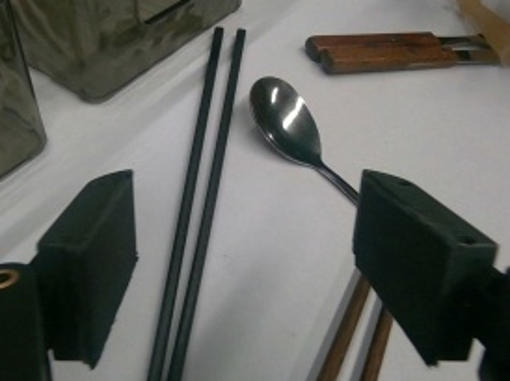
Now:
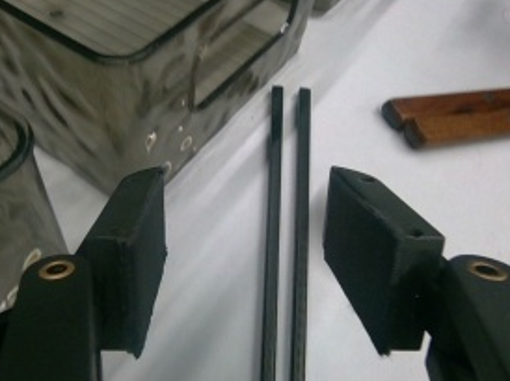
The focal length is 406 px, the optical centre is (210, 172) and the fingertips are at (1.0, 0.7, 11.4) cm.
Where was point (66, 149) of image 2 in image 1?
[43, 56]
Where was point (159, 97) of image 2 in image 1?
[107, 0]
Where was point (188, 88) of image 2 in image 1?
[133, 4]
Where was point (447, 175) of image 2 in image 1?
[354, 93]
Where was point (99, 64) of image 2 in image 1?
out of view
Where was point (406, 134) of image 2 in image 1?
[323, 64]
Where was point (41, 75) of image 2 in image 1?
out of view
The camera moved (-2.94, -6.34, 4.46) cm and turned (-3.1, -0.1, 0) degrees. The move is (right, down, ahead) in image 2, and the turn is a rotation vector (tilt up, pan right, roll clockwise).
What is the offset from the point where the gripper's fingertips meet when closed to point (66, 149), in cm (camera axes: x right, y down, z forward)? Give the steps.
Same point in image 1: (43, 56)
Lens distortion: small
Corrected for the turn = (43, 56) rotated by (3.1, 0.1, 0) degrees = (41, 32)
Shift in y = 32 - 149 = -117 px
Pixels from centre = 32 - 172 = -140 px
Depth = (focal length × move down - pixels from centre × move ahead) / shift = (406 × (-6.34) - (-140) × 4.46) / (-117) = (-2574.04 - (-624.4)) / (-117) = -1949.64 / (-117) = 16.7 cm
Right of the camera = (x - centre x) × depth / focal length = (66 - 210) × 16.7 / 406 = -5.9 cm
Down from the camera = (y - centre y) × depth / focal length = (149 - 172) × 16.7 / 406 = -0.9 cm
From the fingertips = (right, down, depth) - fingertips = (-5.9, -0.9, 16.7) - (1.0, 0.7, 11.4) = (-6.9, -1.6, 5.3) cm
If I closed now, would that point be between the fingertips? no
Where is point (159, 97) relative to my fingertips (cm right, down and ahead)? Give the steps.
Same point in image 1: (107, 0)
Lens distortion: small
Corrected for the turn = (107, 0) rotated by (3.1, 0.1, 0) degrees = (105, -26)
Shift in y = -26 - 97 = -123 px
Pixels from centre = -26 - 172 = -198 px
Depth = (focal length × move down - pixels from centre × move ahead) / shift = (406 × (-6.34) - (-198) × 4.46) / (-123) = (-2574.04 - (-883.08)) / (-123) = -1690.96 / (-123) = 13.7 cm
Right of the camera = (x - centre x) × depth / focal length = (159 - 210) × 13.7 / 406 = -1.7 cm
Down from the camera = (y - centre y) × depth / focal length = (97 - 172) × 13.7 / 406 = -2.5 cm
From the fingertips = (right, down, depth) - fingertips = (-1.7, -2.5, 13.7) - (1.0, 0.7, 11.4) = (-2.7, -3.2, 2.3) cm
If I closed now, would that point be between the fingertips? no
